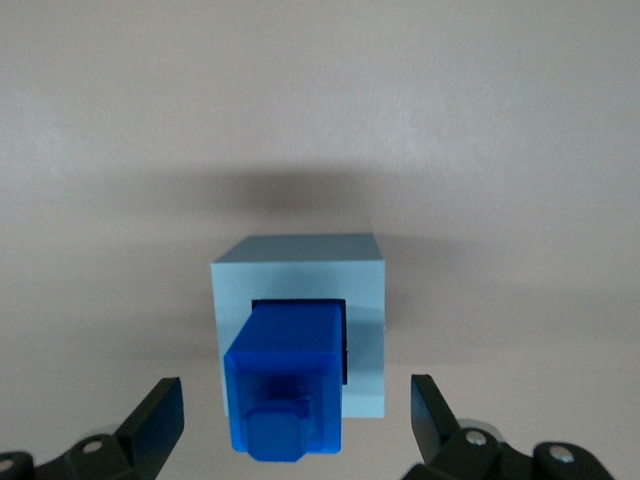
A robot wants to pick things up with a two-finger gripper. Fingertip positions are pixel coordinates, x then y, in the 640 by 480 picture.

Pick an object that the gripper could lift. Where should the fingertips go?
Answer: [[193, 428], [392, 412]]

